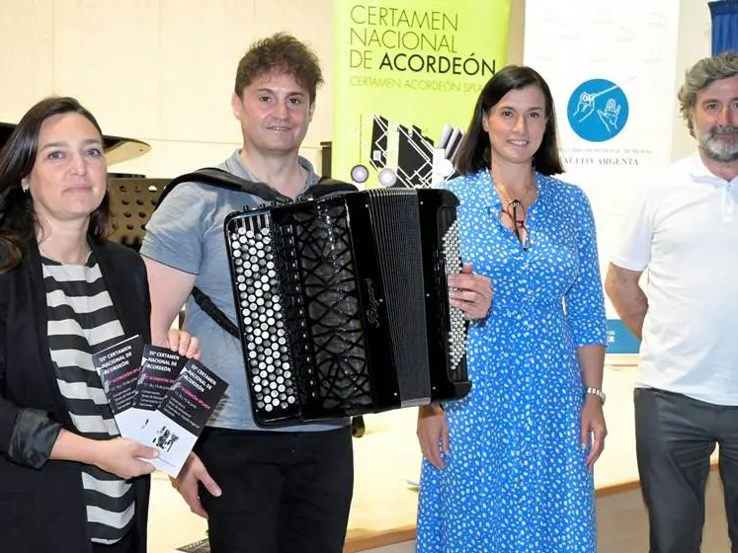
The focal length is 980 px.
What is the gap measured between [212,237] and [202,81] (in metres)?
5.44

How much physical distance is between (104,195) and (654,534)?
199 centimetres

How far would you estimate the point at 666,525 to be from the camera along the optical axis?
2969 millimetres

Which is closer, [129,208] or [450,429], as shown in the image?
[450,429]

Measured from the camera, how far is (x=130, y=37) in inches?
275

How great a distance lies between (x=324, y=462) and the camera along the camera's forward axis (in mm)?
2192

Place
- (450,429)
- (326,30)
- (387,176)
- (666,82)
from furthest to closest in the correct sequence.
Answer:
(326,30)
(666,82)
(387,176)
(450,429)

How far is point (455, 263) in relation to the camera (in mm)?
2155

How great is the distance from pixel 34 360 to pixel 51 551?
346 millimetres

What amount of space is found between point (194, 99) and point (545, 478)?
5.43 m

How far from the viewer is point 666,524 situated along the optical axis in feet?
9.74

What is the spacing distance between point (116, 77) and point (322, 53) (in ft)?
5.45

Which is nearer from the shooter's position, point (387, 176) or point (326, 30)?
point (387, 176)

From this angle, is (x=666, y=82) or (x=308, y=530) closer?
(x=308, y=530)

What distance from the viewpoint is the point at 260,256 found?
195cm

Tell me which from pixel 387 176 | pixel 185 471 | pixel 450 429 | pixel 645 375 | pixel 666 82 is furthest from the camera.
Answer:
pixel 666 82

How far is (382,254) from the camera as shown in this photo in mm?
2037

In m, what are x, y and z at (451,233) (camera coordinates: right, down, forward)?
(0.18, -0.09, 2.14)

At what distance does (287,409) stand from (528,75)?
1104 millimetres

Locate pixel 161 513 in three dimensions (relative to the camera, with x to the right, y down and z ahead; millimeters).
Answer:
(-717, 818, 3407)

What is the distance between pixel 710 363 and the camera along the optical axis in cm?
291

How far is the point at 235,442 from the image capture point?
214 cm

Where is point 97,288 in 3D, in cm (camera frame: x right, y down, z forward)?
(-53, 2, 191)
